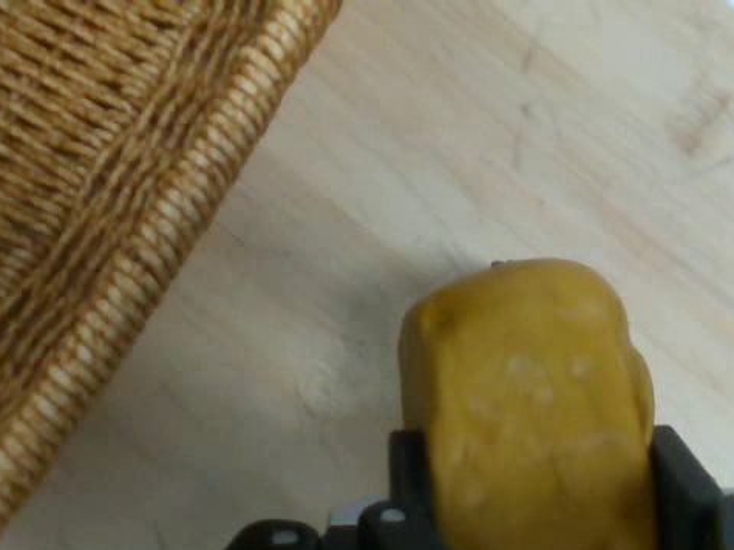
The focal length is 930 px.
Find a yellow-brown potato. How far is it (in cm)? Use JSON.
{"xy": [535, 431], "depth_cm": 17.5}
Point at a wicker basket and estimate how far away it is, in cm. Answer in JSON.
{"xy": [25, 232], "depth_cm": 23.6}
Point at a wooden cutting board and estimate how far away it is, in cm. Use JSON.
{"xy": [351, 294], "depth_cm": 24.8}
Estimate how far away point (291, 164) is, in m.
0.254
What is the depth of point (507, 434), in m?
0.175
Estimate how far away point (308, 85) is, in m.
0.258
